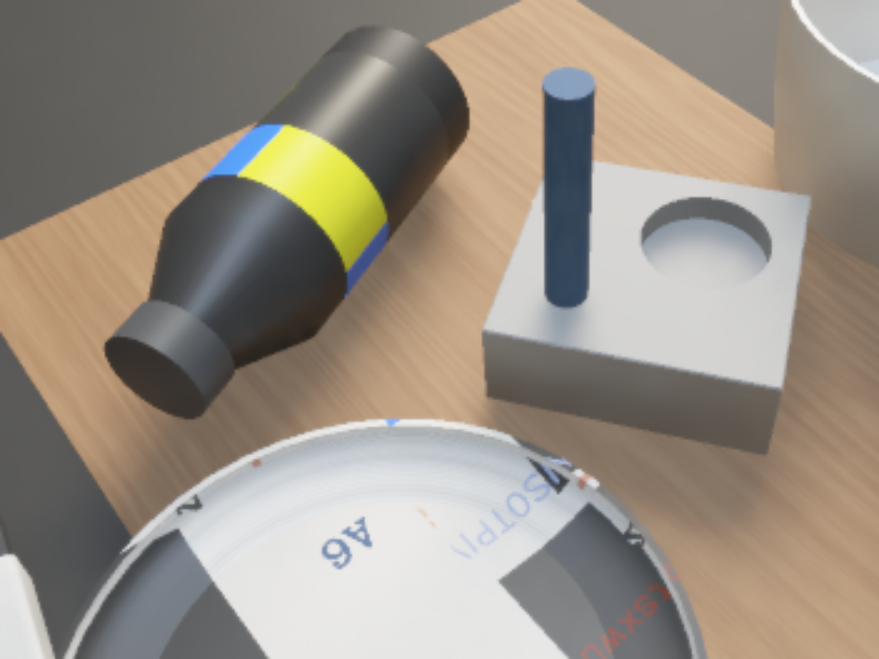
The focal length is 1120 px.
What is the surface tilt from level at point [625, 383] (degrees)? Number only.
90

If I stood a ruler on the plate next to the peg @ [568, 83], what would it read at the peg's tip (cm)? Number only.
6.8

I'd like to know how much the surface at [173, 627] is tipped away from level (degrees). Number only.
7

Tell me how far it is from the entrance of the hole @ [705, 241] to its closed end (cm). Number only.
0.9

